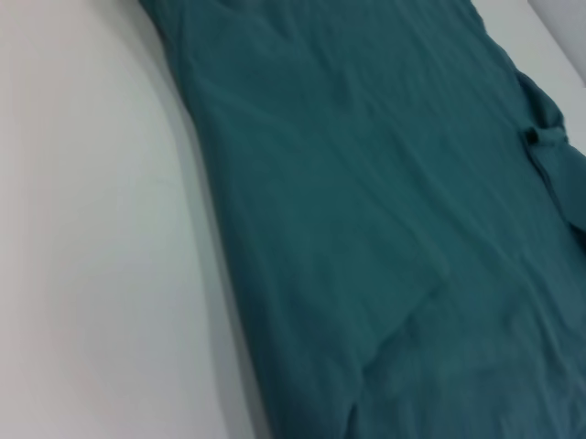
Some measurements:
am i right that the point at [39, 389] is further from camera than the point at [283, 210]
No
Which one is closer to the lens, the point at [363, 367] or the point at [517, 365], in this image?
The point at [363, 367]
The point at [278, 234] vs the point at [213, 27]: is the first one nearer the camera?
Yes
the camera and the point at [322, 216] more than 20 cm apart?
Yes
